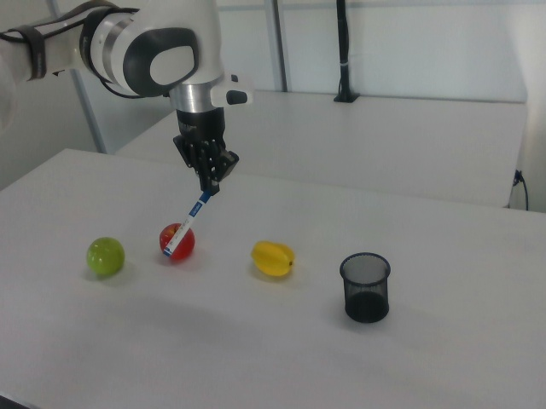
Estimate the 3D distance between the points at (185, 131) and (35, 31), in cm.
25.2
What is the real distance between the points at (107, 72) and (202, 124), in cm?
16.9
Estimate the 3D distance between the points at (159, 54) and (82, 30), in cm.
12.6
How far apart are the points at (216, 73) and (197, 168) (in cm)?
19.5
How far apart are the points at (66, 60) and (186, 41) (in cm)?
16.8
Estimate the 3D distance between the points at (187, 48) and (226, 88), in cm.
10.3
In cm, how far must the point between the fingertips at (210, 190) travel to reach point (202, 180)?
2.7
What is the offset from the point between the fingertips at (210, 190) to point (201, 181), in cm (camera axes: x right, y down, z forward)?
-1.3, -1.6, -1.7
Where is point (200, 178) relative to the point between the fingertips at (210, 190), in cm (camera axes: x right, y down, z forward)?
-1.6, -2.1, -1.9
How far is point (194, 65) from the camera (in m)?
0.705
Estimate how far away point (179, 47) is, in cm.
67.2
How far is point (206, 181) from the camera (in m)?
0.925
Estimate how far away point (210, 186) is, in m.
0.905
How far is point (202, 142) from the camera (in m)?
0.851
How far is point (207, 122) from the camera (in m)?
0.803
